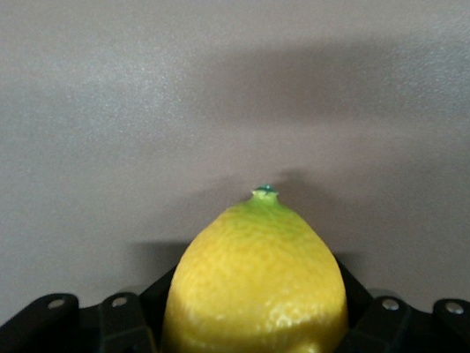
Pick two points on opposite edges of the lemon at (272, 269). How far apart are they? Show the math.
Physical size ≈ 5.5 cm
Edge pixels: (176, 269), (338, 269)
Apparent size = 338 - 176 = 162 px
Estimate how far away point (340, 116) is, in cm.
14.2
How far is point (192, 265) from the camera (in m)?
0.109
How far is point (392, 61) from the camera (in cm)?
13.9
